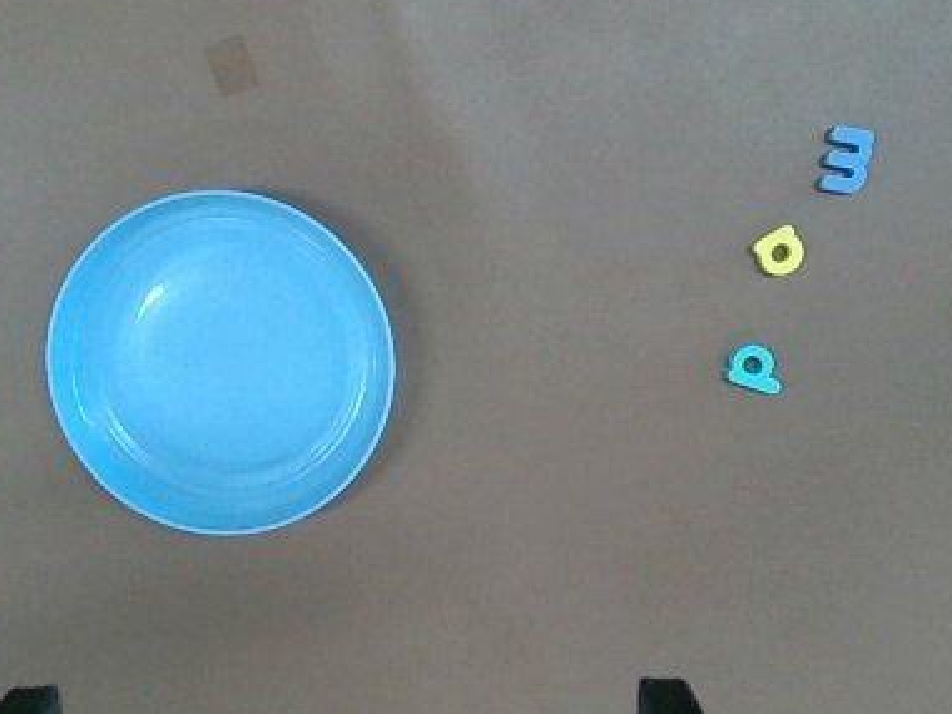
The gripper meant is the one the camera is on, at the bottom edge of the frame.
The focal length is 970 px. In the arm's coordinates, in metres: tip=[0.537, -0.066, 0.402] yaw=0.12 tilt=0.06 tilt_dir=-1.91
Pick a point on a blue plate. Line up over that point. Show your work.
Blue plate: pixel (221, 359)
Where the gripper would land: (418, 339)
Error right in the image ~ -0.115 m
Error up in the image ~ -0.009 m
Image right, in the arm's axes = (cos(yaw), sin(yaw)) = (cos(0.12), sin(0.12)) = (0.993, 0.120)
Image up, in the arm's axes = (-sin(yaw), cos(yaw)) = (-0.120, 0.993)
Move = error right * image right + error up * image up = -0.115 * (0.993, 0.120) + (-0.009) * (-0.120, 0.993) = (-0.113, -0.023) m
Target = tip + move = (0.537, -0.066) + (-0.113, -0.023) = (0.424, -0.089) m
Length of the move = sqrt((-0.113)**2 + (-0.023)**2) = 0.115 m
Lined up before moving (within 0.02 m)? 0.115 >= 0.02, so no
